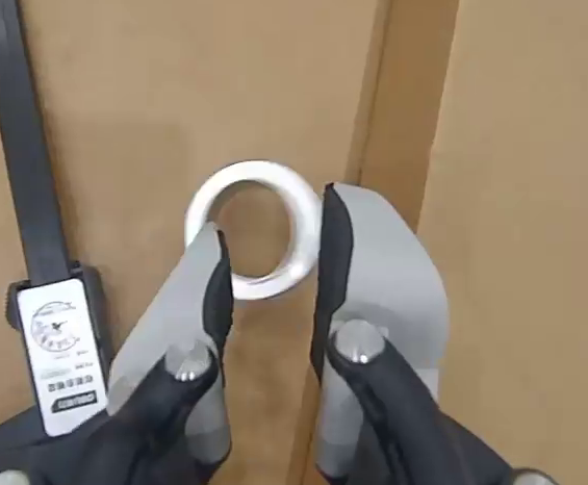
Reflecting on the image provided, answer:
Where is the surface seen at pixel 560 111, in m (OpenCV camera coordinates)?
(0.088, -0.043, 0.164)

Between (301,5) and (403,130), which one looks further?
(301,5)

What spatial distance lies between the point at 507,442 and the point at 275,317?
3.74 inches

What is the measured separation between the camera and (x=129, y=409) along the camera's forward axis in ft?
0.254

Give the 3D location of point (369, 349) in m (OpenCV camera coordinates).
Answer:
(0.013, 0.018, 0.085)

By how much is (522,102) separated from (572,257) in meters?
0.054

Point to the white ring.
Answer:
(249, 173)

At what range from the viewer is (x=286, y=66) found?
0.209m

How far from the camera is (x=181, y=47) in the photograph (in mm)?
204

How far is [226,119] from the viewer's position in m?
0.206

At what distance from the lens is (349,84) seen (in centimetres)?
21.1

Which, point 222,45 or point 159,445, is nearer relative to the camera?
point 159,445

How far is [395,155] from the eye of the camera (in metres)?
0.174

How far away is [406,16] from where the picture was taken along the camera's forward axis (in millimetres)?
191

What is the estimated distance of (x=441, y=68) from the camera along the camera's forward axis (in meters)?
0.152

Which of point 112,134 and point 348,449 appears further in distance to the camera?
point 112,134

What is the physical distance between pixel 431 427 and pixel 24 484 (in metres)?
0.060

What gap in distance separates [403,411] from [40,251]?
0.159 m
